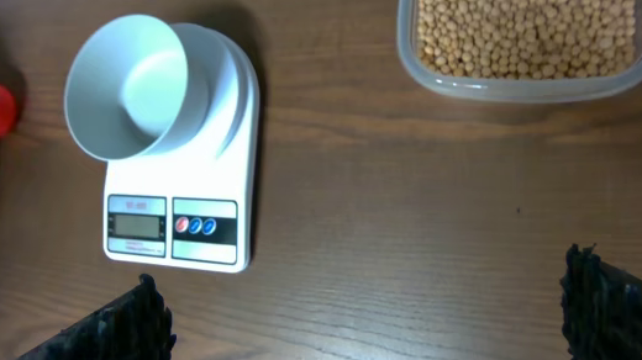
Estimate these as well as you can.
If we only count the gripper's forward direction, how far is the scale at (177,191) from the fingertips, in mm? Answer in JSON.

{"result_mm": 241}

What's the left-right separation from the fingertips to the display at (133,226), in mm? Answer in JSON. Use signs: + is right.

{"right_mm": -203}

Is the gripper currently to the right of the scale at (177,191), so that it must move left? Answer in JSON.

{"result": true}

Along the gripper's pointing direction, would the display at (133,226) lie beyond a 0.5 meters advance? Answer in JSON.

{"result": false}

